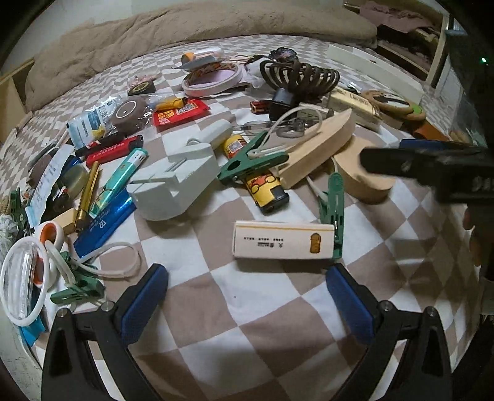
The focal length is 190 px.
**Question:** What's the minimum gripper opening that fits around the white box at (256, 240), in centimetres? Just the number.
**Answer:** 1.9

